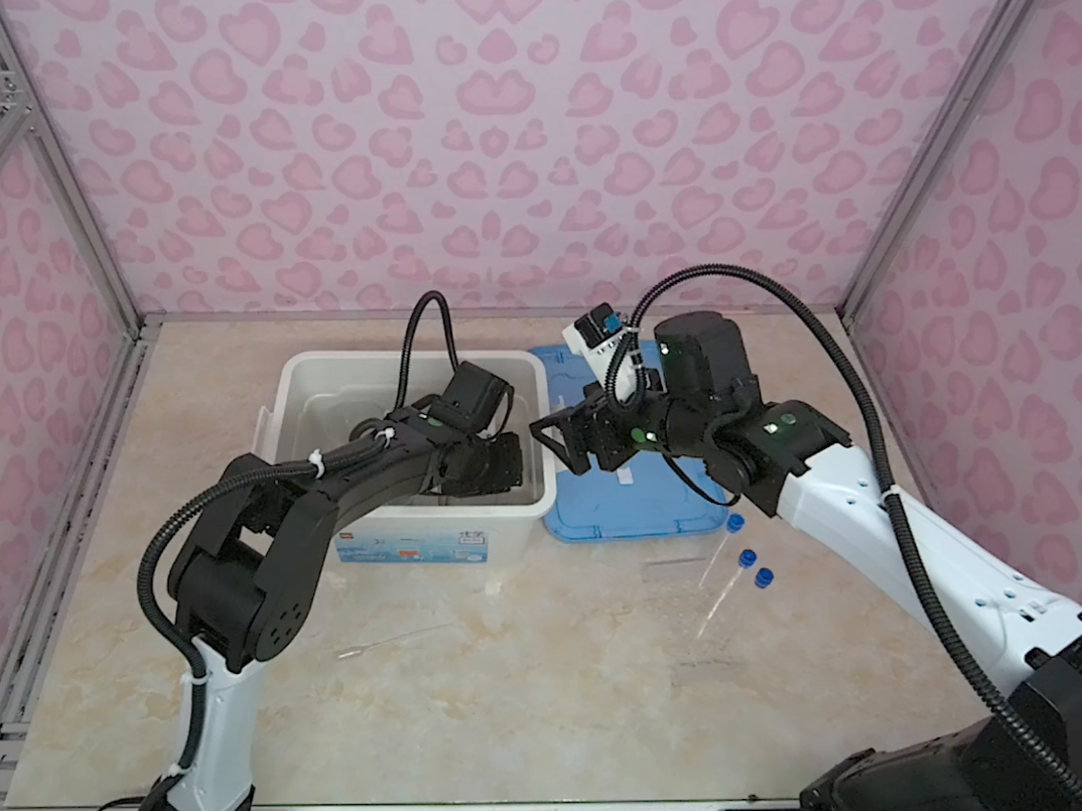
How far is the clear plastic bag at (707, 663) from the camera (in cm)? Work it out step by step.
Edge pixels: (665, 663), (749, 663)
Physical size ≈ 9.8 cm
Apparent size = 749 − 665 = 84 px
Focal length ≈ 750 px
Distance from the camera = focal length × physical size ÷ apparent size = 750 × 9.8 ÷ 84 = 87.5 cm
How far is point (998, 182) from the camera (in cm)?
94.6
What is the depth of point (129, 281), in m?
1.21
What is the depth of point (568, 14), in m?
0.91
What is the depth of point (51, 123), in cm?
98.8
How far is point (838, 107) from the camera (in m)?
1.00
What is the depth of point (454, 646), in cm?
88.9
